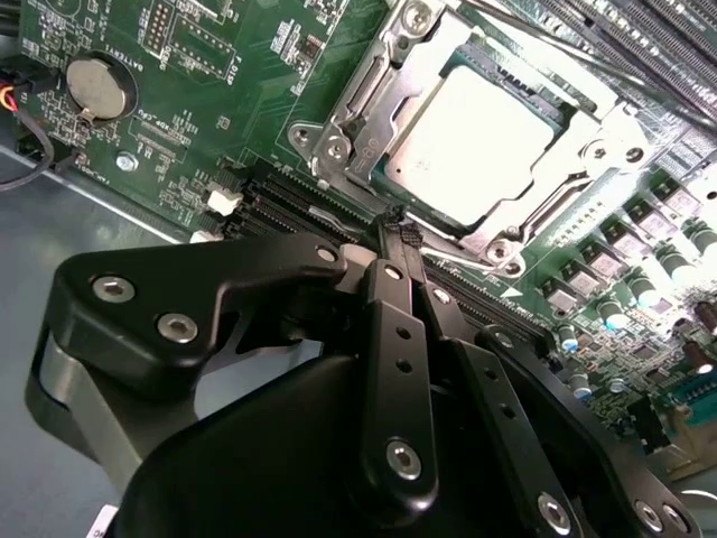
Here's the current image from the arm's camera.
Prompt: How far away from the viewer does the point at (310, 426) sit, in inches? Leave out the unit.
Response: 2.8

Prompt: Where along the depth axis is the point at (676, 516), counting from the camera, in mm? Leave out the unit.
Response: 82

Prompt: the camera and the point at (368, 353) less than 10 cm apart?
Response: yep

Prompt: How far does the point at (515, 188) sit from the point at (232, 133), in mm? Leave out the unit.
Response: 100

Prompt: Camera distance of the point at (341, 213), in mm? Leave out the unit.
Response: 169

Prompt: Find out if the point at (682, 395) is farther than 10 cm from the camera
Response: yep

